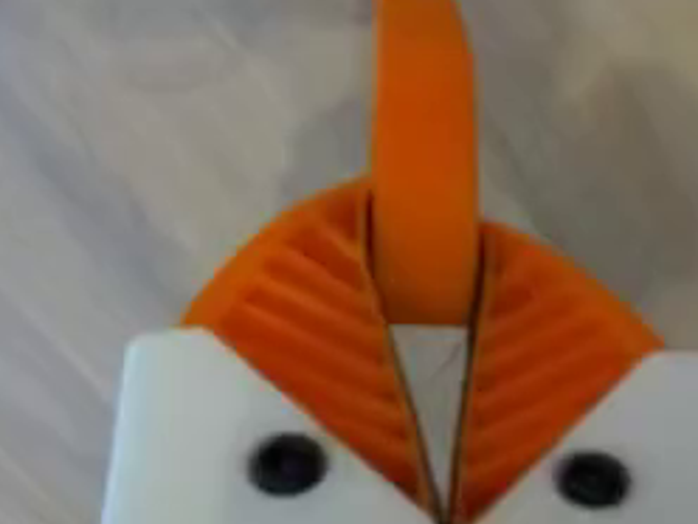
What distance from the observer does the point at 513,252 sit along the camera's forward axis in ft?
0.58

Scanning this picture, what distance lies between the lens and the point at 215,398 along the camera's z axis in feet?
0.49

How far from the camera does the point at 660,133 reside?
0.31 m

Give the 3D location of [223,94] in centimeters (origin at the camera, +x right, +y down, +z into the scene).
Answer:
(-3.6, -4.9, 30.3)

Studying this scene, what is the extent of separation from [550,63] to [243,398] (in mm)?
187

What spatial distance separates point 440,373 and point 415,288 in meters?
0.13

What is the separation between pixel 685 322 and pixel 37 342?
21.0 centimetres

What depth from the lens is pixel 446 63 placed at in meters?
0.19

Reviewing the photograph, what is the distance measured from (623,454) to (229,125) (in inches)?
7.56

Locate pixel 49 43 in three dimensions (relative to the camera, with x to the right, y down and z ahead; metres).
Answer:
(-0.084, -0.062, 0.296)

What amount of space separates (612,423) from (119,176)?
7.99 inches

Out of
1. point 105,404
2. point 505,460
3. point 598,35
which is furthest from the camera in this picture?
point 105,404

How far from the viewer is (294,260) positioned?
17.4 centimetres

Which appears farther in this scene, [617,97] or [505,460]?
[617,97]

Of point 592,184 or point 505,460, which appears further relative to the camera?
point 592,184

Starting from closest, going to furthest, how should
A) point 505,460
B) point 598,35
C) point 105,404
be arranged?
point 505,460
point 598,35
point 105,404

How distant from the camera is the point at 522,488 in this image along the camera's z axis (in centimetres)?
13.8

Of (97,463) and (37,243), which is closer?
(37,243)

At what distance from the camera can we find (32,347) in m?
0.34

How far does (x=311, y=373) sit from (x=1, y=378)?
8.23 inches

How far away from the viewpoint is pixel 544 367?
162 millimetres

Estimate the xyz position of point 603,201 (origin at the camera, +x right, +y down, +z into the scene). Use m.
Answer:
(0.081, -0.019, 0.320)

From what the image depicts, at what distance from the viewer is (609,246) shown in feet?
1.07
